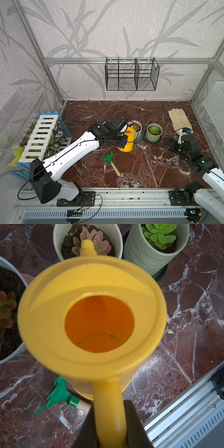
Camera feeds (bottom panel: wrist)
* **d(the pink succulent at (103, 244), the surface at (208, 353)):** 373 millimeters
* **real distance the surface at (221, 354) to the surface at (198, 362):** 82 millimeters
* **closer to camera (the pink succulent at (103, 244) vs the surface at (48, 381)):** the pink succulent at (103, 244)
